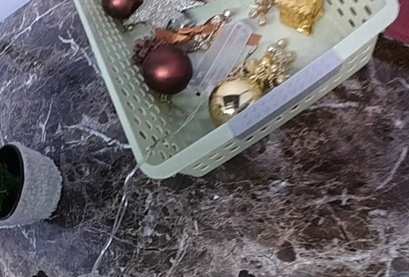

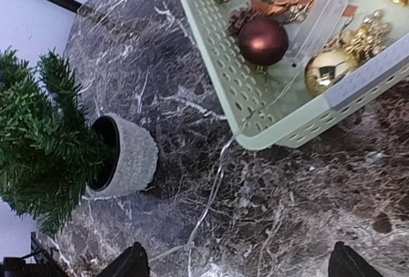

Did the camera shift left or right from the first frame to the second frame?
left
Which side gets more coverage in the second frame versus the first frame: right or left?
left
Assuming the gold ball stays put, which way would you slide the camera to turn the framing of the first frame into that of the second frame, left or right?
left
